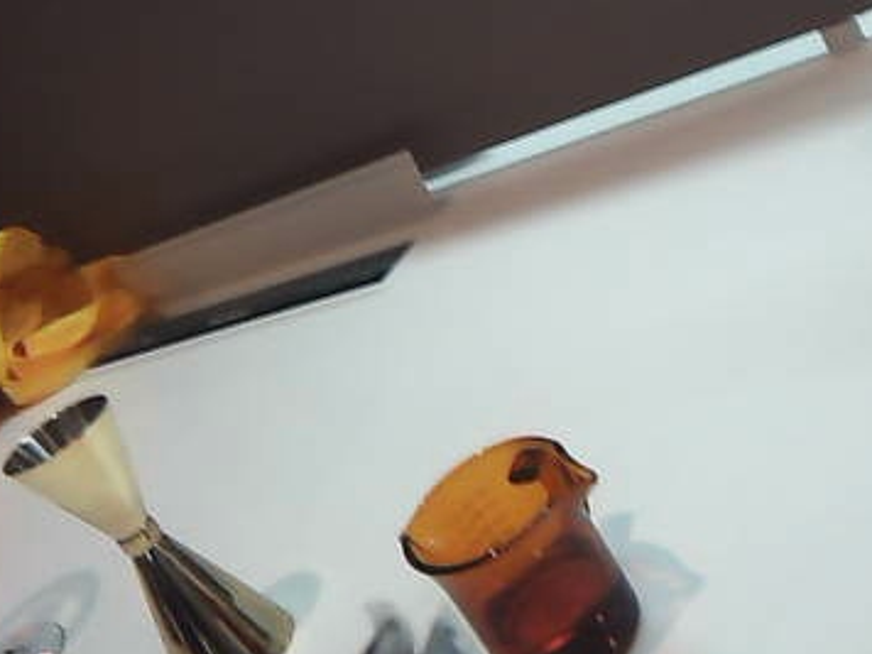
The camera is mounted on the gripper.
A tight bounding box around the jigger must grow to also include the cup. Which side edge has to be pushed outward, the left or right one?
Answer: right
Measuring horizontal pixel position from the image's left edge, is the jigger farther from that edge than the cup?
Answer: no
